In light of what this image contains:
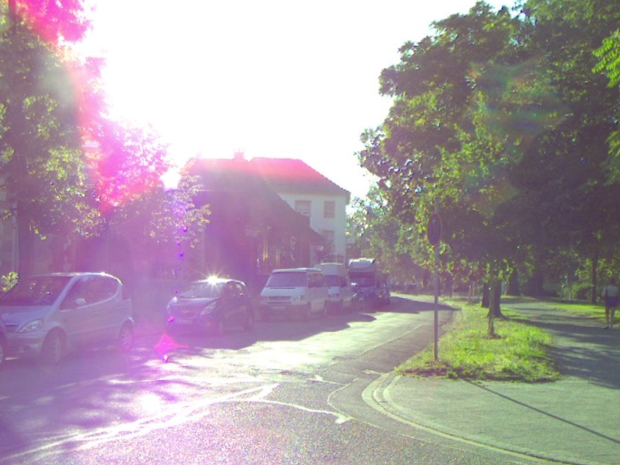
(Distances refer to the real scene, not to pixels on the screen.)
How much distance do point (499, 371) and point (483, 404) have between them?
2938 millimetres

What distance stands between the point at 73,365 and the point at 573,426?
7.18m

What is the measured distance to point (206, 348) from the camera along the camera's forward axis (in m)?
14.9

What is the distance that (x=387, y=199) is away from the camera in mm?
47910

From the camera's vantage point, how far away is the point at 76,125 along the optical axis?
18.4 m

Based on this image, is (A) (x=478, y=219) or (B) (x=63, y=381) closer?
(B) (x=63, y=381)

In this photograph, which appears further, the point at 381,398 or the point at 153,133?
the point at 153,133

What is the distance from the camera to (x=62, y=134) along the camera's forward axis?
18.2 metres

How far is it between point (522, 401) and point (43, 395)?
20.5 ft

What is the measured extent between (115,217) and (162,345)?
10881mm

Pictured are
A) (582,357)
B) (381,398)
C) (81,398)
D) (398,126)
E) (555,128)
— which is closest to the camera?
(81,398)

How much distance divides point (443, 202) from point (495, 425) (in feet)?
44.7

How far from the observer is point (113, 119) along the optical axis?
19390 millimetres

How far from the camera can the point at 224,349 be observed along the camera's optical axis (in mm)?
14737

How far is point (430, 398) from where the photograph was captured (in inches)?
408

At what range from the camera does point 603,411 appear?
9573 millimetres

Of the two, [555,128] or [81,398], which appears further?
[555,128]

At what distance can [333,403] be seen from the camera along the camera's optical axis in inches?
368

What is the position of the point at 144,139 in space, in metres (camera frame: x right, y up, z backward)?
(-6.11, 3.30, -26.35)

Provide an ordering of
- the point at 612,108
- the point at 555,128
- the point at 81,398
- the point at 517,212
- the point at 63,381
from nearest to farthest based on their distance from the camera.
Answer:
the point at 81,398, the point at 63,381, the point at 612,108, the point at 517,212, the point at 555,128

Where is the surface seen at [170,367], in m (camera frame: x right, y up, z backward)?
(-2.25, -2.08, -11.41)

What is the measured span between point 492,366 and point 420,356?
1.37m

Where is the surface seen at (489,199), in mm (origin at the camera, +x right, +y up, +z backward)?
(4774, 827, -21169)
